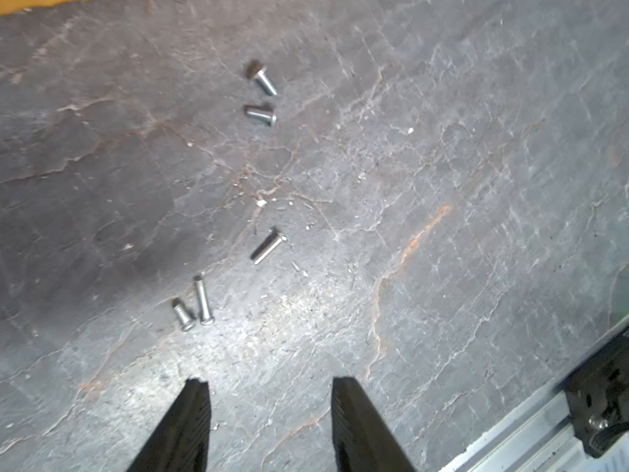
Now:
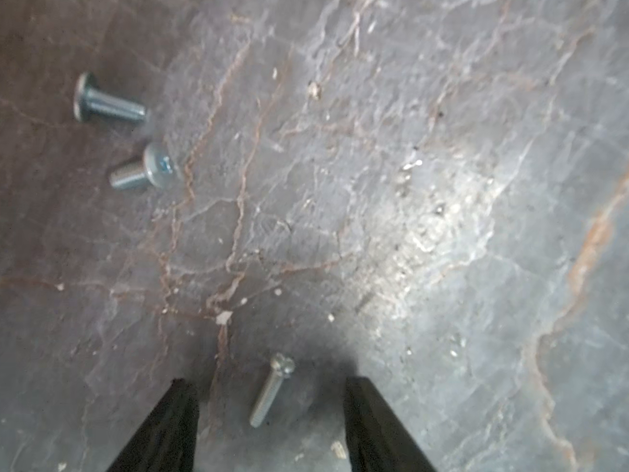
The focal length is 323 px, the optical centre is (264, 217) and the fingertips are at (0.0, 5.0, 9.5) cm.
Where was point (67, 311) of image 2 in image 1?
[186, 158]
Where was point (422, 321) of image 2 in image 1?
[343, 248]
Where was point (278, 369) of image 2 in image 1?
[282, 238]
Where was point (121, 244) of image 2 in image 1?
[231, 141]
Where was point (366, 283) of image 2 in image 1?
[327, 218]
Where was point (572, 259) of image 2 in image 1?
[402, 249]
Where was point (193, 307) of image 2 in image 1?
[250, 190]
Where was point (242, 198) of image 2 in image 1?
[294, 152]
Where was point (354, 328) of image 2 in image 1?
[315, 237]
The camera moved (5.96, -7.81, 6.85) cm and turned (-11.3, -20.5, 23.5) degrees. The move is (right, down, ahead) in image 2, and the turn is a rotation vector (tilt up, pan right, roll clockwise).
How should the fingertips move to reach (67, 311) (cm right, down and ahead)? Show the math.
In image 1: (186, 158)
Lens distortion: small
With the camera's turn undone = (186, 158) rotated by (11.3, 20.5, -23.5) degrees = (269, 107)
Parallax in y = 107 − 311 = -204 px
Pixels from centre = 107 − 217 = -110 px
Depth = (focal length × move down − pixels from centre × move ahead) / parallax = (323 × (-7.81) − (-110) × 6.85) / (-204) = (-2522.63 − (-753.5)) / (-204) = -1769.13 / (-204) = 8.7 cm
Right of the camera = (x − centre x) × depth / focal length = (67 − 264) × 8.7 / 323 = -5.3 cm
Down from the camera = (y − centre y) × depth / focal length = (311 − 217) × 8.7 / 323 = 2.5 cm
Offset = (right, down, depth) − fingertips = (-5.3, 2.5, 8.7) − (0.0, 5.0, 9.5) = (-5.3, -2.5, -0.8) cm
Would the fingertips close on that exact spot? no
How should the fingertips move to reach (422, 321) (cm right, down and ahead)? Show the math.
In image 1: (343, 248)
Lens distortion: small
With the camera's turn undone = (343, 248) rotated by (11.3, 20.5, -23.5) degrees = (476, 118)
Parallax in y = 118 − 321 = -203 px
Pixels from centre = 118 − 217 = -99 px
Depth = (focal length × move down − pixels from centre × move ahead) / parallax = (323 × (-7.81) − (-99) × 6.85) / (-203) = (-2522.63 − (-678.15)) / (-203) = -1844.48 / (-203) = 9.1 cm
Right of the camera = (x − centre x) × depth / focal length = (422 − 264) × 9.1 / 323 = 4.5 cm
Down from the camera = (y − centre y) × depth / focal length = (321 − 217) × 9.1 / 323 = 2.9 cm
Offset = (right, down, depth) − fingertips = (4.5, 2.9, 9.1) − (0.0, 5.0, 9.5) = (4.5, -2.1, -0.4) cm
Would the fingertips close on that exact spot? no
